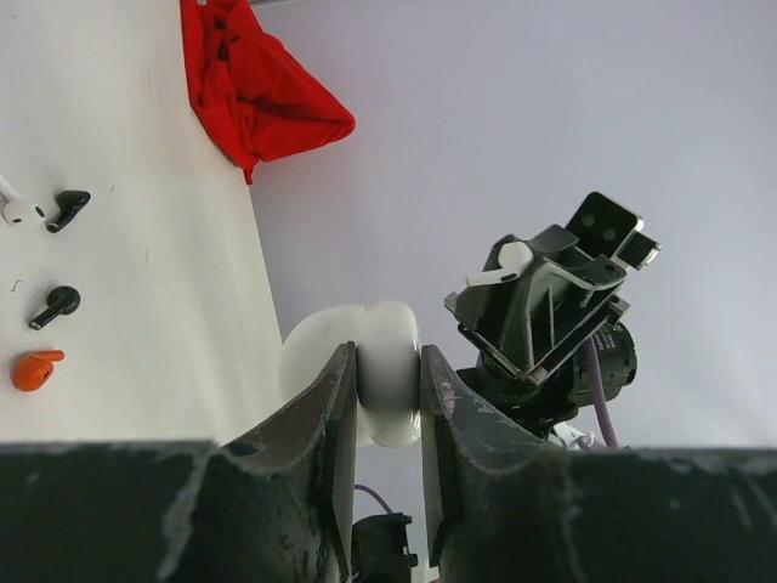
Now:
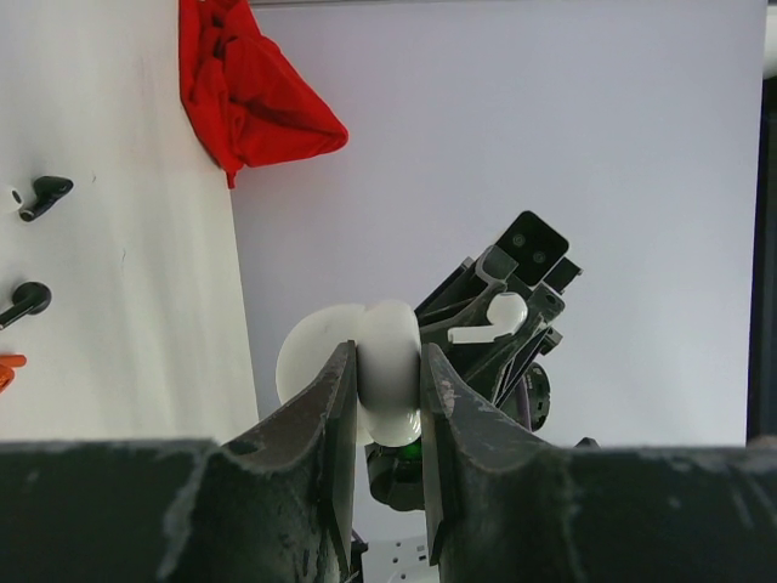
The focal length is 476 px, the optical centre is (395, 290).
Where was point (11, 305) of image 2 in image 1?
[46, 307]
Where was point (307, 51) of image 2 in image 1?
[311, 42]
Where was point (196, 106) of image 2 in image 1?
[205, 109]
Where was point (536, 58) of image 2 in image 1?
[541, 22]
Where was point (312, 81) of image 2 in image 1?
[318, 71]
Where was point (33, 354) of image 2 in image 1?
[70, 349]
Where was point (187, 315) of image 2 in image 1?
[214, 307]
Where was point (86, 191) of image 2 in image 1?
[105, 200]
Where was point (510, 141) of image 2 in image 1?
[521, 110]
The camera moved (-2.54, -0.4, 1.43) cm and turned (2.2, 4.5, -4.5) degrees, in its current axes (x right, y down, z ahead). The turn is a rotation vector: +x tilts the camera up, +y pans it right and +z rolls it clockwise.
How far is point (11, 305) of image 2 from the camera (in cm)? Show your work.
In image 1: (46, 307)
Lens distortion: small
Without the rotation = (46, 307) rotated by (-2.2, -4.5, 4.5) degrees = (-17, 296)
Shift in x = -17 - 11 = -28 px
Pixels from centre = -17 - 395 = -412 px
Depth = (focal length * move right - pixels from centre * move ahead) / shift = (476 * (-2.54) - (-412) * 1.43) / (-28) = (-1209.04 - (-589.16)) / (-28) = -619.88 / (-28) = 22.1 cm
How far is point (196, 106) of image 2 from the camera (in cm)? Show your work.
In image 1: (205, 109)
Lens distortion: small
Without the rotation = (205, 109) rotated by (-2.2, -4.5, 4.5) degrees = (178, 108)
Shift in x = 178 - 196 = -18 px
Pixels from centre = 178 - 395 = -217 px
Depth = (focal length * move right - pixels from centre * move ahead) / shift = (476 * (-2.54) - (-217) * 1.43) / (-18) = (-1209.04 - (-310.31)) / (-18) = -898.73 / (-18) = 49.9 cm
